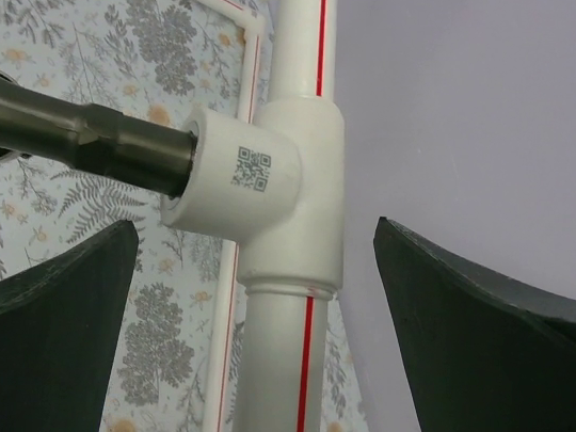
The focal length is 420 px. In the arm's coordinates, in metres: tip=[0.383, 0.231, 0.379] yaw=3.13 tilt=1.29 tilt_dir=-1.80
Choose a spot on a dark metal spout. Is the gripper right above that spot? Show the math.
Dark metal spout: at (51, 128)
Going straight down, the gripper lands at: (255, 231)
Gap right in the picture ≈ -0.071 m
Gap up in the picture ≈ 0.015 m
Picture right, in the arm's axes = (cos(yaw), sin(yaw)) = (cos(3.13), sin(3.13)) = (-1.000, 0.012)
Picture up, in the arm's axes = (-sin(yaw), cos(yaw)) = (-0.012, -1.000)
Move = gap right × picture right + gap up × picture up = -0.071 × (-1.000, 0.012) + 0.015 × (-0.012, -1.000) = (0.071, -0.016) m
New position = tip + move = (0.383, 0.231) + (0.071, -0.016) = (0.454, 0.215) m
Distance to move = √(0.071² + (-0.016)²) = 0.073 m
Lined up (within 0.02 m)? 0.073 ≥ 0.02, so no
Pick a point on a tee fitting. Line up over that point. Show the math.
Tee fitting: at (264, 175)
Going straight down, the gripper lands at: (255, 231)
Gap right in the picture ≈ -0.018 m (measured in the arm's xy plane; from this camera angle, the point appears right of the landing spot)
Gap up in the picture ≈ 0.009 m
Picture right, in the arm's axes = (cos(yaw), sin(yaw)) = (cos(3.13), sin(3.13)) = (-1.000, 0.012)
Picture up, in the arm's axes = (-sin(yaw), cos(yaw)) = (-0.012, -1.000)
Move = gap right × picture right + gap up × picture up = -0.018 × (-1.000, 0.012) + 0.009 × (-0.012, -1.000) = (0.018, -0.009) m
New position = tip + move = (0.383, 0.231) + (0.018, -0.009) = (0.401, 0.222) m
Distance to move = √(0.018² + (-0.009)²) = 0.02012 m
Lined up already (within 0.02 m)? 0.02012 ≥ 0.02, so no
